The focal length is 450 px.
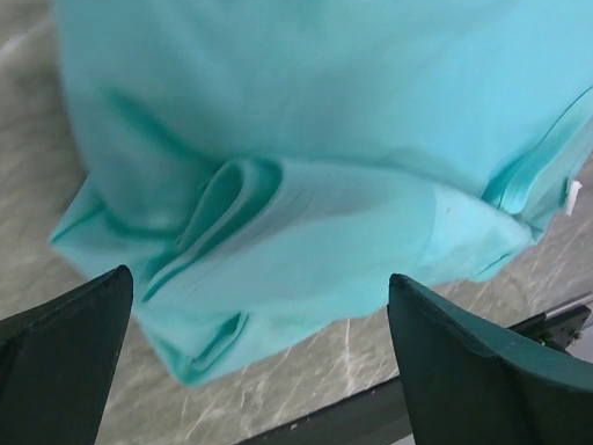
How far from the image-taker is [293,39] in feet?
0.601

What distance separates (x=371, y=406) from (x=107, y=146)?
0.337 metres

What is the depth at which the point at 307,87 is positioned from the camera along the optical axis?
19.8 cm

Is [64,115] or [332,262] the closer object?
[64,115]

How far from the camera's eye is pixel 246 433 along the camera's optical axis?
1.092 feet

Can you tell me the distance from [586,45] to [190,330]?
0.282 m

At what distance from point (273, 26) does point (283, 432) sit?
30.3 cm

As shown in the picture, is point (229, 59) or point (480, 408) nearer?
point (480, 408)

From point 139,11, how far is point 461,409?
0.149m

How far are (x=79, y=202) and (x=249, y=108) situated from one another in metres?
0.077

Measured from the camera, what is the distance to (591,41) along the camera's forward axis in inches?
10.97

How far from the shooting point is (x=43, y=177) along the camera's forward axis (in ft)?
0.536

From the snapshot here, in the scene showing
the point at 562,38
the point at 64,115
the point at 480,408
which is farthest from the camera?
the point at 562,38

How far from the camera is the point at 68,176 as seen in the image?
16.8 cm

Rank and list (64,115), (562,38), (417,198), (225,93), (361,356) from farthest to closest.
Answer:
(361,356)
(562,38)
(417,198)
(225,93)
(64,115)

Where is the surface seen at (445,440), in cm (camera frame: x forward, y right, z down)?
(10.0, 3.3, 4.8)

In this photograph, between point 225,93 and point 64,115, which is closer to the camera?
point 64,115

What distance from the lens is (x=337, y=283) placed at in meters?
0.211

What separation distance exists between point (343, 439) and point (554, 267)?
25.8 cm

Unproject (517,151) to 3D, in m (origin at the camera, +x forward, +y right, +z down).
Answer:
(0.303, 0.144, -0.047)

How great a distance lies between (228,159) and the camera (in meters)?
0.193

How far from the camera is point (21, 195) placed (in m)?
0.162

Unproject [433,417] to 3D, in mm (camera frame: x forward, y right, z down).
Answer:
(107, 32, 46)
